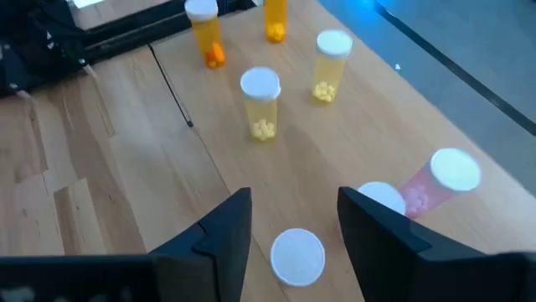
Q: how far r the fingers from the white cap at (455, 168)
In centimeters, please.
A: 10 centimeters
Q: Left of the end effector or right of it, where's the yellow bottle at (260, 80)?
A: left
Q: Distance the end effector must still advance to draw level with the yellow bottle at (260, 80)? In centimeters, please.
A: 9 centimeters
